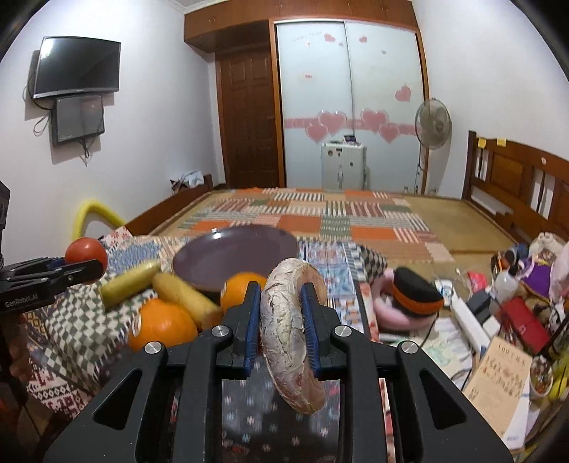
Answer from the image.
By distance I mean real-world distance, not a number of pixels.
I'd like to know the distance between pixel (195,139) and pixel (263,72). Answer in a sentence.
Measured point to point, pixel (195,139) and pixel (263,72) are 1.23 meters apart.
Pixel (228,183) is less than 7 meters from camera, true? (Y/N)
Y
Report the depth difference of pixel (263,72) with respect to pixel (163,126). Answer in a sentence.
The range offset of pixel (263,72) beyond pixel (163,126) is 0.52 meters.
